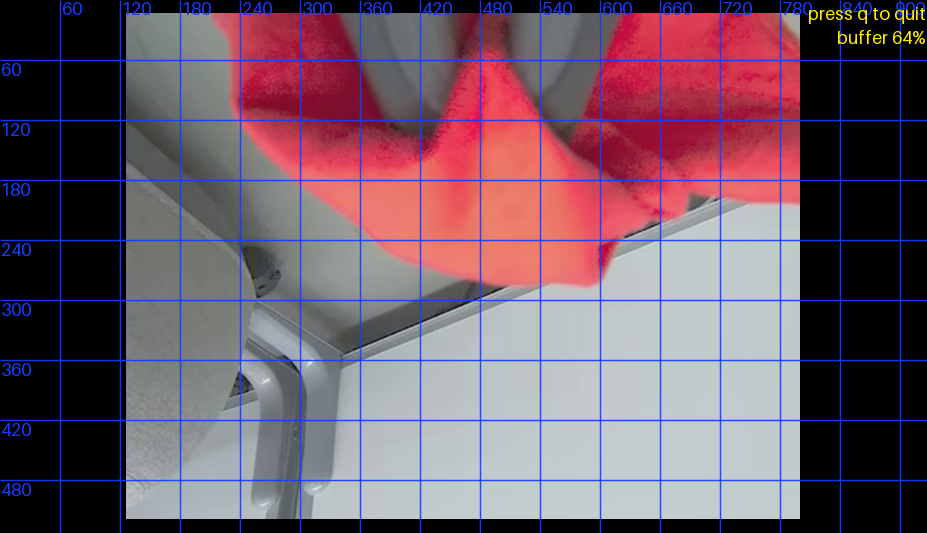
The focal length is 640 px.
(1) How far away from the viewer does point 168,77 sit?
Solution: 0.587 metres
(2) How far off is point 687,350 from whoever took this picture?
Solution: 0.587 metres
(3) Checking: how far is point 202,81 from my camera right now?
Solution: 0.594 metres
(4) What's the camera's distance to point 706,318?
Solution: 0.595 metres
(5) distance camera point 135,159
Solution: 0.533 metres
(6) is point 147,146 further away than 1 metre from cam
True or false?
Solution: False
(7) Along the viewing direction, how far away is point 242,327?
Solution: 0.594 metres
